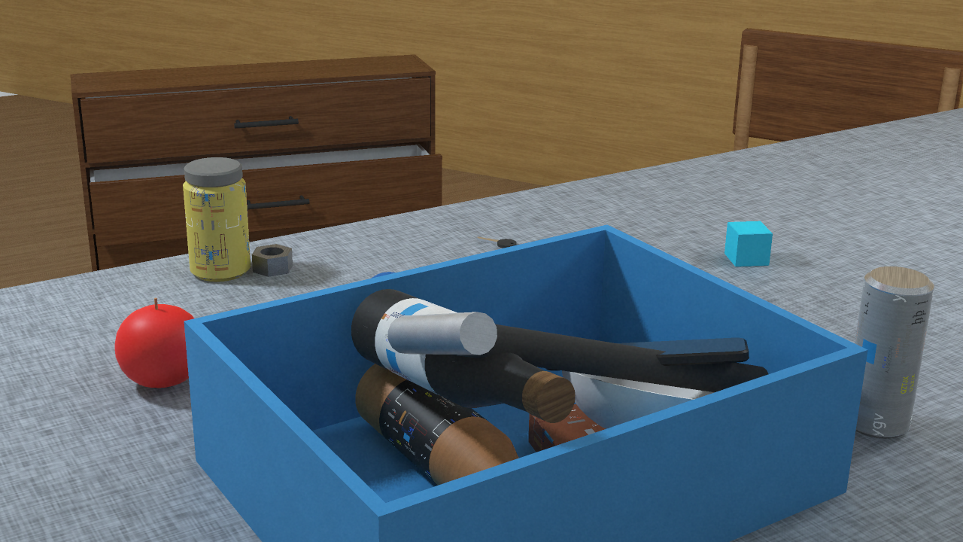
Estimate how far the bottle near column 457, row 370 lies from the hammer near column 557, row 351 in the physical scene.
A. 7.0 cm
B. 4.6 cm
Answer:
A
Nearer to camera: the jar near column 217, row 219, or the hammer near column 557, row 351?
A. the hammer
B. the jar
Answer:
A
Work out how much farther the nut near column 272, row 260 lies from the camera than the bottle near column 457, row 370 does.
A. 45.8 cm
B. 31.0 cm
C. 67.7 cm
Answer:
A
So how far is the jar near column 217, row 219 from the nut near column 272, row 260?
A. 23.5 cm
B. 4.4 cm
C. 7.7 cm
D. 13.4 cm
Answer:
C
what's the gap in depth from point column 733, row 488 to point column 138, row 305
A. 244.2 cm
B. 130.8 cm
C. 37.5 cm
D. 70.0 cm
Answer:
C
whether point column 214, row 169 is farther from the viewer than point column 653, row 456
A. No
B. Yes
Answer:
B
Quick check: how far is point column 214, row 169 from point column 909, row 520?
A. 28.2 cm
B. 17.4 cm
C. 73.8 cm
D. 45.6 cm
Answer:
C
